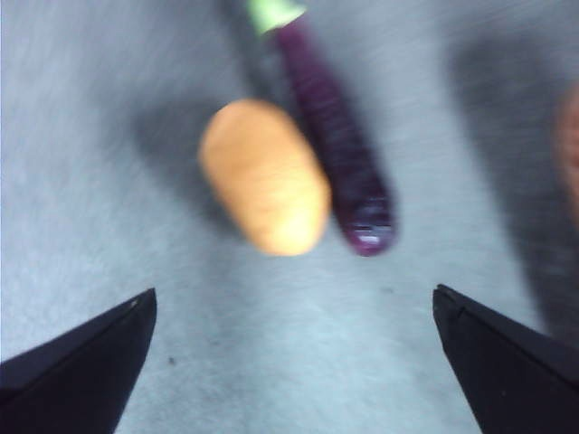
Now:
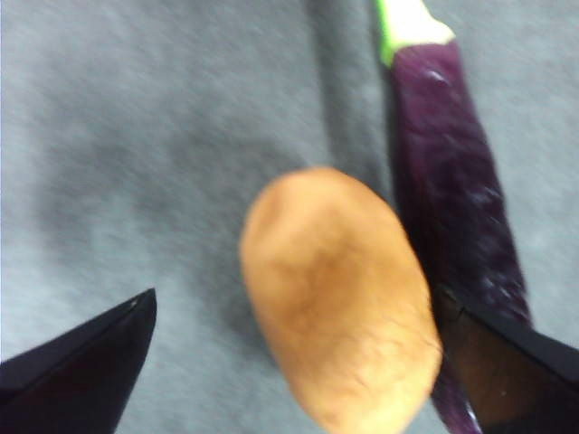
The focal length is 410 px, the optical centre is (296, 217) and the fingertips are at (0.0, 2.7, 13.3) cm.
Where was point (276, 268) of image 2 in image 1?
[218, 149]
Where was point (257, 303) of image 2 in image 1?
[213, 172]
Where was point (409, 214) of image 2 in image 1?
[303, 125]
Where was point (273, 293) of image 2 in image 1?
[220, 161]
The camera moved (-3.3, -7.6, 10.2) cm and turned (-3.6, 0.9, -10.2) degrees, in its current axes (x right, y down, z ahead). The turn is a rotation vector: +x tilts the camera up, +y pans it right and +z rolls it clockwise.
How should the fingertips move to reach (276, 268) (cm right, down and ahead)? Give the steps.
Match in image 1: (218, 149)
Lens distortion: small
Without the rotation = (218, 149) rotated by (3.6, -0.9, 10.2) degrees = (226, 109)
Disparity in y = 109 - 268 = -159 px
Pixels from centre = 109 - 217 = -108 px
Depth = (focal length × move down - pixels from centre × move ahead) / disparity = (410 × (-7.6) - (-108) × 10.2) / (-159) = (-3116 - (-1101.6)) / (-159) = -2014.4 / (-159) = 12.7 cm
Right of the camera = (x - centre x) × depth / focal length = (276 - 296) × 12.7 / 410 = -0.6 cm
Down from the camera = (y - centre y) × depth / focal length = (268 - 217) × 12.7 / 410 = 1.6 cm
From the fingertips = (right, down, depth) - fingertips = (-0.6, 1.6, 12.7) - (0.0, 2.7, 13.3) = (-0.6, -1.1, -0.6) cm
Between the fingers? maybe
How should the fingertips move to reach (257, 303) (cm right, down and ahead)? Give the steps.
Match in image 1: (213, 172)
Lens distortion: small
Without the rotation = (213, 172) rotated by (3.6, -0.9, 10.2) degrees = (217, 131)
Disparity in y = 131 - 303 = -172 px
Pixels from centre = 131 - 217 = -86 px
Depth = (focal length × move down - pixels from centre × move ahead) / disparity = (410 × (-7.6) - (-86) × 10.2) / (-172) = (-3116 - (-877.2)) / (-172) = -2238.8 / (-172) = 13.0 cm
Right of the camera = (x - centre x) × depth / focal length = (257 - 296) × 13.0 / 410 = -1.2 cm
Down from the camera = (y - centre y) × depth / focal length = (303 - 217) × 13.0 / 410 = 2.7 cm
From the fingertips = (right, down, depth) - fingertips = (-1.2, 2.7, 13.0) - (0.0, 2.7, 13.3) = (-1.2, 0.0, -0.3) cm
Between the fingers? yes
